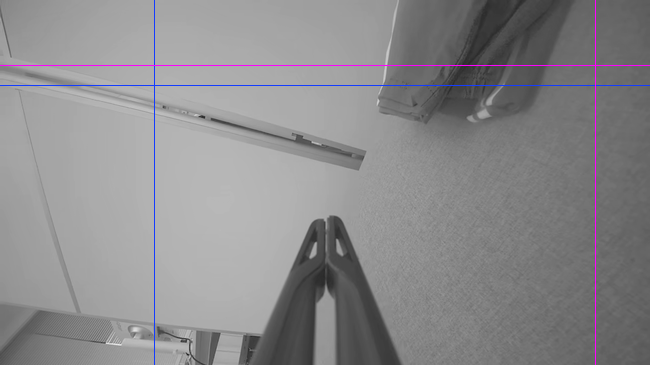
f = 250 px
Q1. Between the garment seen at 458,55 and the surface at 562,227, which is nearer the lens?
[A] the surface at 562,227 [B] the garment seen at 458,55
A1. A

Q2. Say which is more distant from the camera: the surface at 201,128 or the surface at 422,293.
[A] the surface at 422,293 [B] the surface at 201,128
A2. B

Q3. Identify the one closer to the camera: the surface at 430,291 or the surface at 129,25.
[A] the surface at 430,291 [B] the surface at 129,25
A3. A

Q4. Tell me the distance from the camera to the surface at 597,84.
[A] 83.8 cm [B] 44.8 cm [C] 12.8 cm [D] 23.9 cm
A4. C

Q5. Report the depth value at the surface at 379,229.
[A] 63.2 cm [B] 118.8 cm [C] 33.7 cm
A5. C

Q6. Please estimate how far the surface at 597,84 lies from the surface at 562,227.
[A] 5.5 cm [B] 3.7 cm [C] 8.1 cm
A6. C

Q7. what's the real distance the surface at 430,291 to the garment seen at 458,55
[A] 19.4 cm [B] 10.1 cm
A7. A

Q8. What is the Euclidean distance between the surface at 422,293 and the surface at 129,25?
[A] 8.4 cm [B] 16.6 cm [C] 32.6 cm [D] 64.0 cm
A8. D

